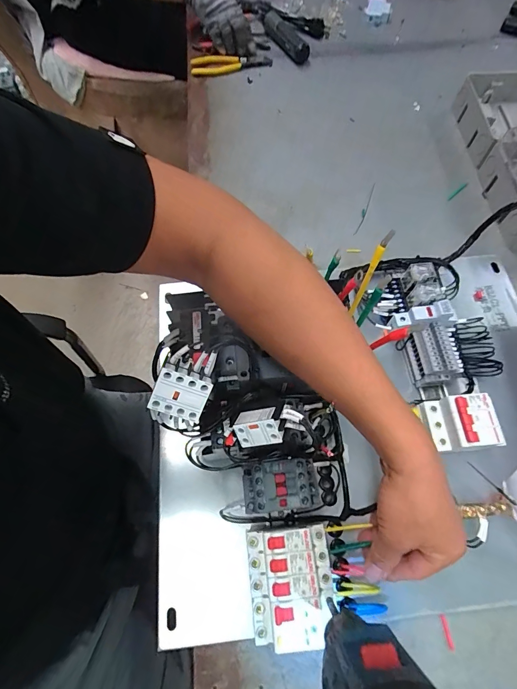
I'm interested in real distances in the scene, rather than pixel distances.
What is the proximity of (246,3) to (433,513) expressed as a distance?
1.018m

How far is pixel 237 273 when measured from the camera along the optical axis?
26.6cm

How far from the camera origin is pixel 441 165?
0.655 meters

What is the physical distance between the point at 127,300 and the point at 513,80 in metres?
1.140

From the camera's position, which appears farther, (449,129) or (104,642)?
(449,129)

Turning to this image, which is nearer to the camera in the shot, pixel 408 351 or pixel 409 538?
pixel 409 538

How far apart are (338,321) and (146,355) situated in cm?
97.4

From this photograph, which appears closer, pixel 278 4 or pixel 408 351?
pixel 408 351

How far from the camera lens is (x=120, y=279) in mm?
1269

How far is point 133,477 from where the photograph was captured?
0.483 meters

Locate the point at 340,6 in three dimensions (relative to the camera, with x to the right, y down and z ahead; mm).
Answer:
(183, -758, 799)

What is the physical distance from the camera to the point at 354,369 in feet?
0.910

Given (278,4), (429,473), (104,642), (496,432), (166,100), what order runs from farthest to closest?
(166,100), (278,4), (104,642), (496,432), (429,473)

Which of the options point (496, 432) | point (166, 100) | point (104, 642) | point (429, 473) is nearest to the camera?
point (429, 473)

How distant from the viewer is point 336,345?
0.903ft

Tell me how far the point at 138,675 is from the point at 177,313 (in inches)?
17.12

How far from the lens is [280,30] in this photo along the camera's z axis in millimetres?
732

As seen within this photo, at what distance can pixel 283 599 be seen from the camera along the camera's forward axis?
0.310m

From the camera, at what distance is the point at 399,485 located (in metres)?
0.292

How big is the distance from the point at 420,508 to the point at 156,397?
232 millimetres

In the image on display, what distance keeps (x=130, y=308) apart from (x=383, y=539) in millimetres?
1103

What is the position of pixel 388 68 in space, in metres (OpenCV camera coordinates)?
(0.265, -0.564, 0.728)

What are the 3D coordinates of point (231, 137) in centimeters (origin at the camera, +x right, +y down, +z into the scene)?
(-5.2, -40.3, 69.6)
